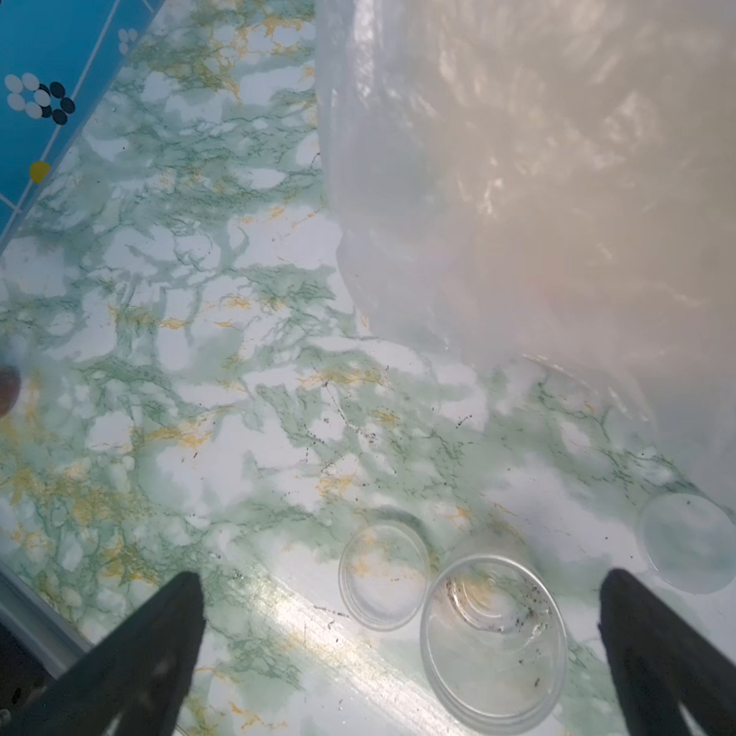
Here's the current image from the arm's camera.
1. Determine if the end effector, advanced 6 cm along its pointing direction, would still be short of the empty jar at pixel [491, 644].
Yes.
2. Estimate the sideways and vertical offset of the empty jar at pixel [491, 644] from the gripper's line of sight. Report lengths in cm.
right by 7, then down by 20
